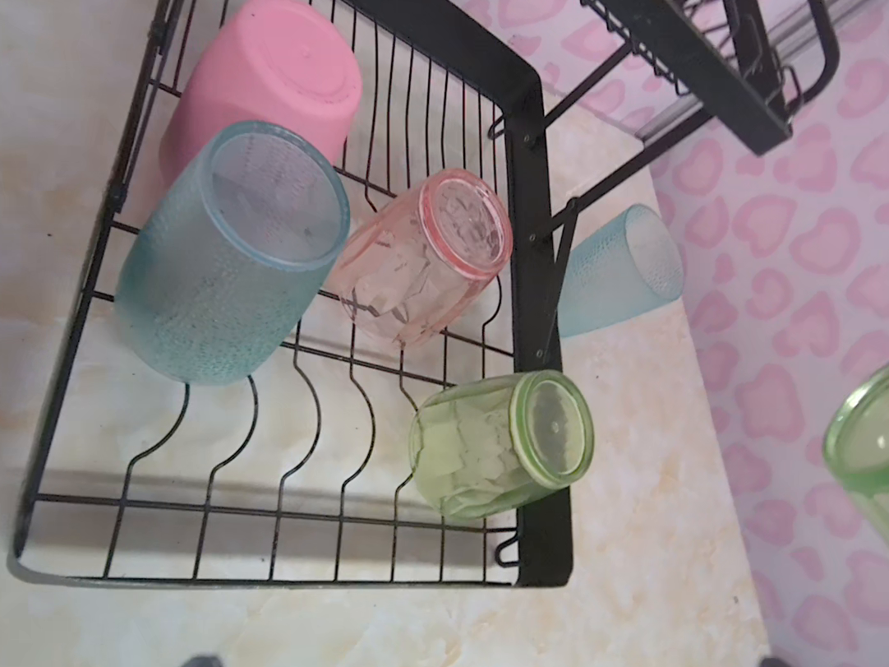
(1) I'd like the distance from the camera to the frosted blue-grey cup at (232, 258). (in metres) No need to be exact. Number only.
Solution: 0.20
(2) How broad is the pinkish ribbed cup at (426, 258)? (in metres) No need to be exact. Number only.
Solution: 0.07
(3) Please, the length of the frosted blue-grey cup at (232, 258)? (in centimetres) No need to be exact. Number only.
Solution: 13
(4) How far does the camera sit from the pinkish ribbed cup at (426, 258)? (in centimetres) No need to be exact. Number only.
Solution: 30
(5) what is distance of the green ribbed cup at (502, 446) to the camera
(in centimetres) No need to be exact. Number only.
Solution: 30
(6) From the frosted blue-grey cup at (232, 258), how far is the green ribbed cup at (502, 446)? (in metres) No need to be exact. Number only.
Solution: 0.16
